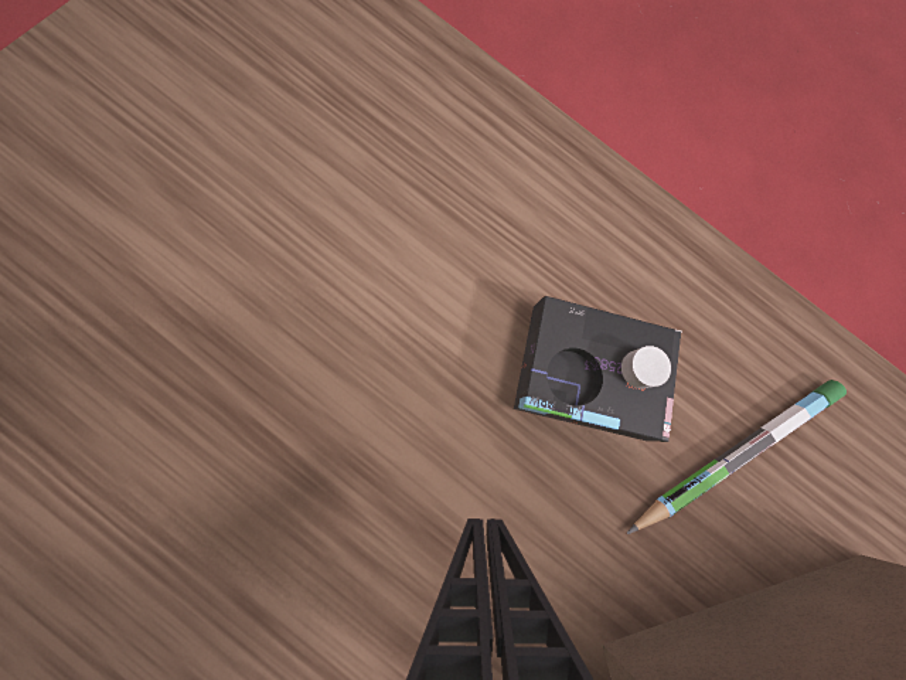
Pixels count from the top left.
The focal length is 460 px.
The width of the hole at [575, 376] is 26 mm.
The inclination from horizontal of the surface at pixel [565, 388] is 0 degrees.
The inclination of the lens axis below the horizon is 76 degrees.
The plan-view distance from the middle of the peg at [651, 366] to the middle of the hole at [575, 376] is 31 mm.
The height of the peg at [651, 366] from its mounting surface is 10 mm.
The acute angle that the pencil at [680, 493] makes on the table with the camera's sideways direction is 29 degrees.
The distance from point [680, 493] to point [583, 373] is 69 mm.
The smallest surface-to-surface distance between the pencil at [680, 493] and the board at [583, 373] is 23 mm.
